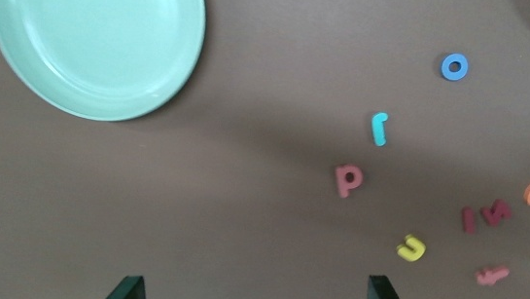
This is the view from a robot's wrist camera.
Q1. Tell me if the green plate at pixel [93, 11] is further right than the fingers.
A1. no

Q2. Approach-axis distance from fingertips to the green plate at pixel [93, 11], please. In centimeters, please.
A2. 20.6 centimeters

